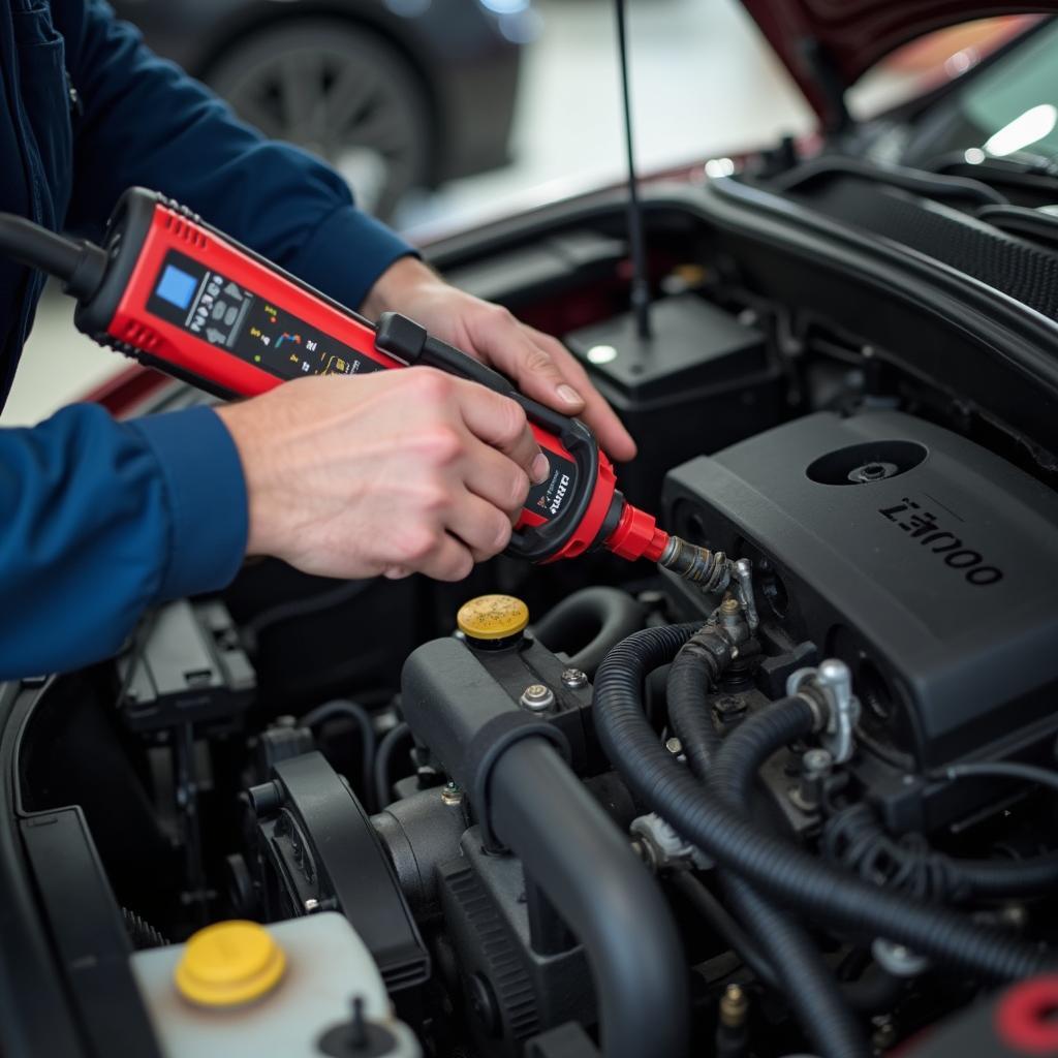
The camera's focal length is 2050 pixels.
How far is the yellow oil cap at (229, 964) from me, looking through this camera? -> 85.4 cm.
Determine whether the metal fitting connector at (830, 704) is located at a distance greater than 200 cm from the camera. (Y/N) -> N.
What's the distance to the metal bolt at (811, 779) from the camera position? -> 92.5 cm.
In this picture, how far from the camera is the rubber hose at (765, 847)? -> 86.7 cm.
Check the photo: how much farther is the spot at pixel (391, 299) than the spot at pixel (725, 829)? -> 36.5 cm.
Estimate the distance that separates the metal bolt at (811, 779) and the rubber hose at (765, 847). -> 6.8 cm.
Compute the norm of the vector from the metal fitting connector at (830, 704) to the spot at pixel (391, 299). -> 43.9 cm.
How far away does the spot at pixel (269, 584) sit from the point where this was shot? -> 136.4 cm.
